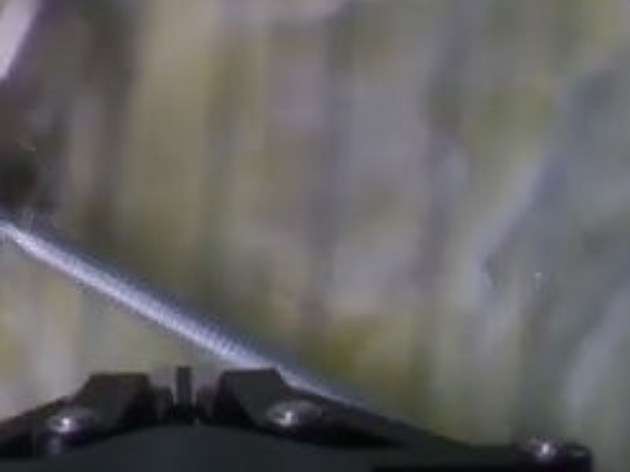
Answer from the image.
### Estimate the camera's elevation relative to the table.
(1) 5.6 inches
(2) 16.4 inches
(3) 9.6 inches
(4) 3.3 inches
2

